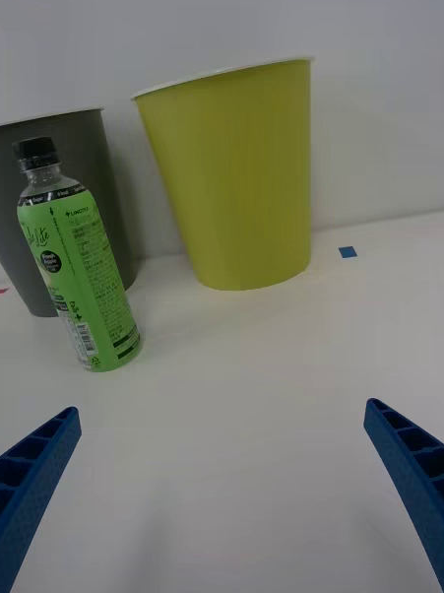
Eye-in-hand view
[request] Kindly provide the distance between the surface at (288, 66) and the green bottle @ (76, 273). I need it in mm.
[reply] The distance from the surface at (288, 66) to the green bottle @ (76, 273) is 276 mm.
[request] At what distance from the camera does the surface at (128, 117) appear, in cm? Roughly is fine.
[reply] Along the camera's viewing axis, the surface at (128, 117) is 55 cm out.
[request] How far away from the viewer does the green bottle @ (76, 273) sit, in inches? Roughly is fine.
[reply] The z-distance from the camera to the green bottle @ (76, 273) is 13 in.
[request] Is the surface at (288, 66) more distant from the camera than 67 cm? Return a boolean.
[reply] False
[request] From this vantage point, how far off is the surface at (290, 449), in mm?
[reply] In this image, the depth of the surface at (290, 449) is roughly 248 mm.
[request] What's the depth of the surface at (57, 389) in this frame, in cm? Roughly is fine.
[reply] The z-distance from the camera to the surface at (57, 389) is 36 cm.
